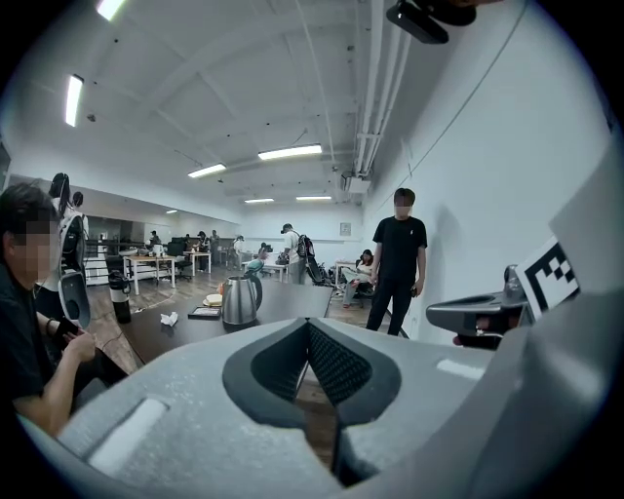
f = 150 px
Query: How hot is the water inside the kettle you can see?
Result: I can't tell from the photo how hot any water in the kettle is, or whether there is any.
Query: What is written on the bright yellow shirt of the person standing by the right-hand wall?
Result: The shirt on the person standing by the right-hand wall is black, not yellow.
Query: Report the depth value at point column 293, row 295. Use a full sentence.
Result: The range from the camera to point column 293, row 295 is 86.2 centimeters.
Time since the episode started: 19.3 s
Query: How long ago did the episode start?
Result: 19.3 seconds ago
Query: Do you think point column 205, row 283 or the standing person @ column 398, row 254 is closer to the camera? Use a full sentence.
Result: Out of point column 205, row 283 and the standing person @ column 398, row 254, closest to the camera is the standing person @ column 398, row 254.
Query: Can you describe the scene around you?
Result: I'm in a large, bright room with white walls, a white ceiling with pipes and strip lights, and several people standing or sitting around. My gripper's dark ridged fingers are in the foreground, and beyond them is a dark table with a few items on it. More tables and people are visible towards the back of the room.
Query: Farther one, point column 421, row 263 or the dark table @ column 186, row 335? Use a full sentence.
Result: Of point column 421, row 263 and the dark table @ column 186, row 335, the more remote from the camera is point column 421, row 263.
